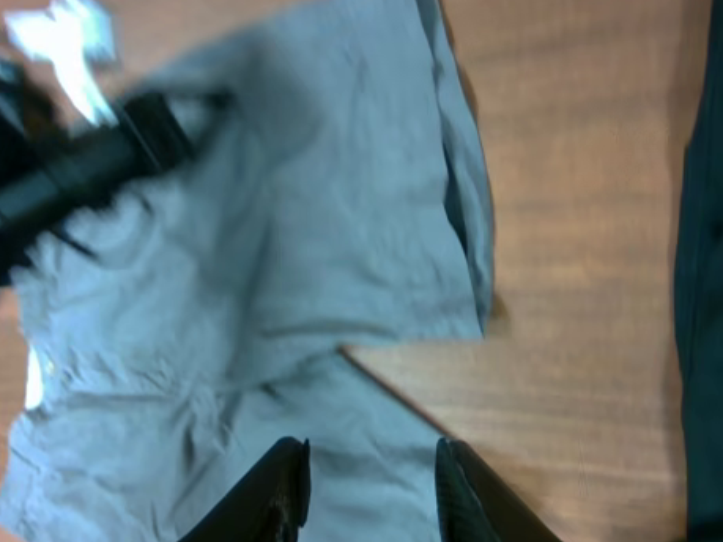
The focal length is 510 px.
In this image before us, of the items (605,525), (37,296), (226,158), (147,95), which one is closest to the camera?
(605,525)

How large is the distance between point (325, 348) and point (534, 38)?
266 millimetres

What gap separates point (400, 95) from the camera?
372 millimetres

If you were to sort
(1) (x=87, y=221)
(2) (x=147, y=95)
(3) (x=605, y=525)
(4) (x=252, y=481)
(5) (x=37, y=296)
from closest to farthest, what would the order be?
1. (4) (x=252, y=481)
2. (3) (x=605, y=525)
3. (2) (x=147, y=95)
4. (1) (x=87, y=221)
5. (5) (x=37, y=296)

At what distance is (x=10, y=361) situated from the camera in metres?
0.584

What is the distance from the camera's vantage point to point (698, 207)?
0.285 metres

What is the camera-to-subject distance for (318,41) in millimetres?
400

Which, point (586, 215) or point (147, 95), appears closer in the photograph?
point (586, 215)

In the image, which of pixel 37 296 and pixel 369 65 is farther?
pixel 37 296

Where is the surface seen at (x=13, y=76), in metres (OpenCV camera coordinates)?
(-0.372, -0.208, 0.549)

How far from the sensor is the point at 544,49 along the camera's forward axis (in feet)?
1.079

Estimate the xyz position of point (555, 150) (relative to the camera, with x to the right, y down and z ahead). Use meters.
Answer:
(0.125, -0.078, 0.328)

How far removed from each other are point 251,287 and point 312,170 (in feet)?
0.365

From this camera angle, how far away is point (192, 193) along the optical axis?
0.459 meters

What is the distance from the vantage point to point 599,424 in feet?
1.050

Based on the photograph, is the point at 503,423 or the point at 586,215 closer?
the point at 586,215

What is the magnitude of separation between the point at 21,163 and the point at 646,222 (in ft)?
1.288

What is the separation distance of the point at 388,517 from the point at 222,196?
0.963 feet

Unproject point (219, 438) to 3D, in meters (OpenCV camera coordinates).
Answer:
(-0.125, 0.149, 0.453)

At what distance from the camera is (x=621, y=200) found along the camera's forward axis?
0.312m

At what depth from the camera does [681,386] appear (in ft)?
0.985

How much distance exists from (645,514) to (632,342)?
10.7 cm

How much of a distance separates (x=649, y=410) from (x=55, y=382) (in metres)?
0.560
